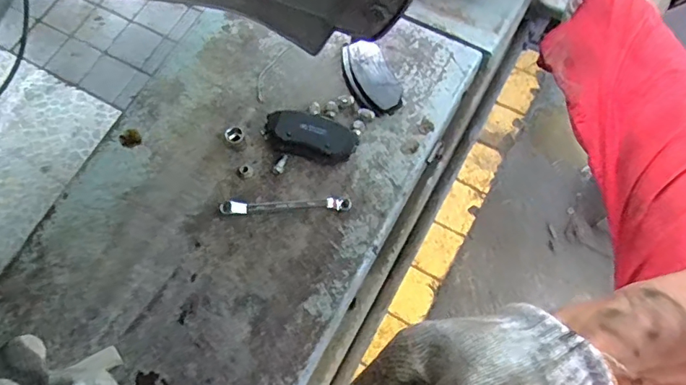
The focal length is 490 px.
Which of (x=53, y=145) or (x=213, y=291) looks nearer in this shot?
(x=213, y=291)

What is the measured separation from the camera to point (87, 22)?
5.708 feet

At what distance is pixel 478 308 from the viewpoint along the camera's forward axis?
140.9 centimetres

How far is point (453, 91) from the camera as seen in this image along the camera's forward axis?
0.81 metres

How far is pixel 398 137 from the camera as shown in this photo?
2.577ft

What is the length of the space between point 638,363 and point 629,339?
1.8 centimetres

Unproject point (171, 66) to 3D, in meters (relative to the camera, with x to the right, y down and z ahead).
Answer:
(-0.293, -0.215, 0.844)

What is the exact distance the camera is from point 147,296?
0.72 metres

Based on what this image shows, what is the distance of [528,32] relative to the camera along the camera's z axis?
3.300 ft

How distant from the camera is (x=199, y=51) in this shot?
0.85 meters

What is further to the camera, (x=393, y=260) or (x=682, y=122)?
(x=393, y=260)

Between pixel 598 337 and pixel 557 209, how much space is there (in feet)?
4.40

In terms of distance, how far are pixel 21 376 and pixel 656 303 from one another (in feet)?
1.05

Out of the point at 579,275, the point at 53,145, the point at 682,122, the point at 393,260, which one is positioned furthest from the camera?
the point at 53,145

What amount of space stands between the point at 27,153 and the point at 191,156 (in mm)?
1108

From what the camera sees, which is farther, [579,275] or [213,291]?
[579,275]

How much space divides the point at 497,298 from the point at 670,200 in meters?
0.93

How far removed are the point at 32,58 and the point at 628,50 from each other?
1.81 metres

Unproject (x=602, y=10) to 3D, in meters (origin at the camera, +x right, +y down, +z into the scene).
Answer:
(0.425, -0.298, 0.808)

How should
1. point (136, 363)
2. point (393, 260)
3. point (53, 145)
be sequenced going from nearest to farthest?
1. point (136, 363)
2. point (393, 260)
3. point (53, 145)

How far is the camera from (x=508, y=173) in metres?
1.52

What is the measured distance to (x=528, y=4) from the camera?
0.94 m

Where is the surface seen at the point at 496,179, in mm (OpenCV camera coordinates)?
(471, -39, 1518)
